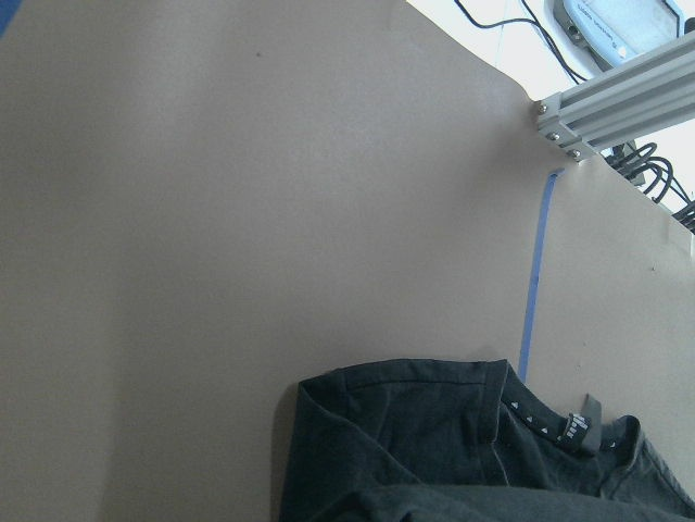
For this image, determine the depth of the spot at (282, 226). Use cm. About 30.4 centimeters
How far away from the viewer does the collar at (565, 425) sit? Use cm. About 41.5 centimeters
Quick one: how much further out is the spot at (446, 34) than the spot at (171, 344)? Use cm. About 15.1 centimeters
